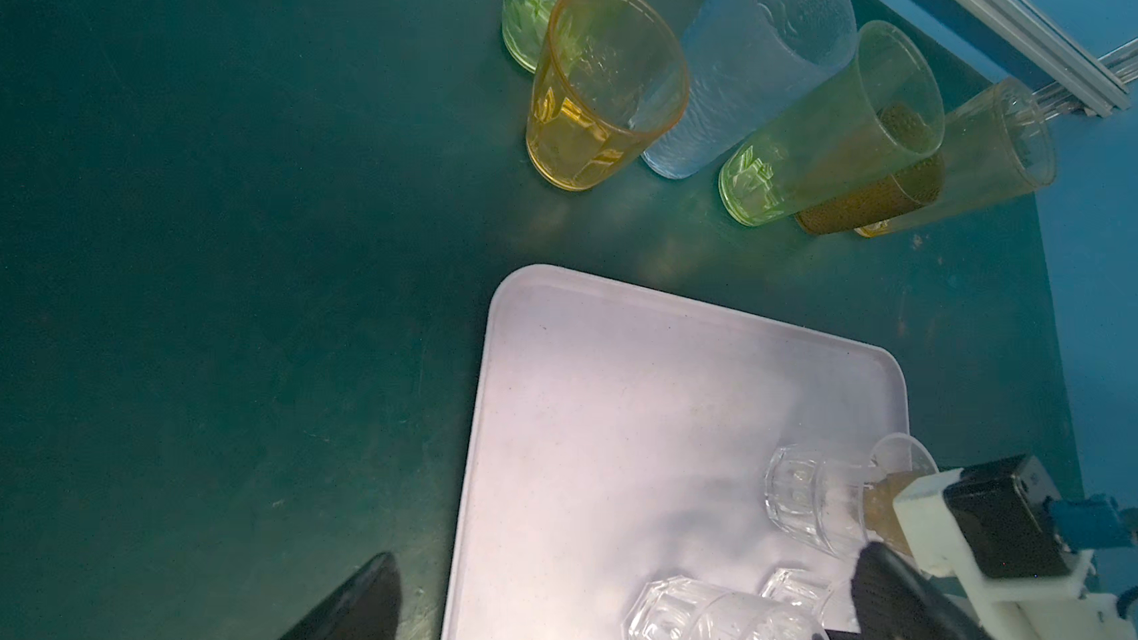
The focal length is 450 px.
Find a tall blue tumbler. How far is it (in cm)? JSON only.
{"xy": [771, 36], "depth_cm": 22.2}
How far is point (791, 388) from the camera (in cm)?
36.8
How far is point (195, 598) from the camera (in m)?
0.192
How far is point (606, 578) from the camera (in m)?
0.272
